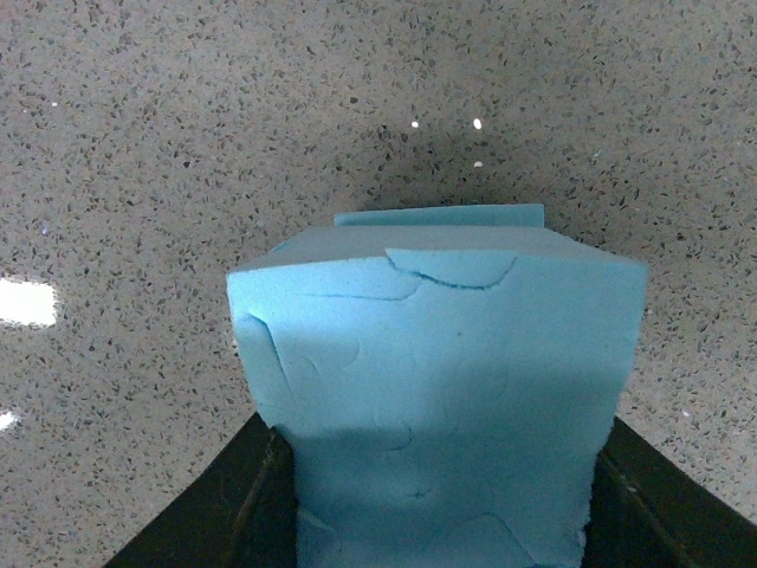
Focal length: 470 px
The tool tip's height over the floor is 4 inches.
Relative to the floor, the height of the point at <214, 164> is 0 inches.
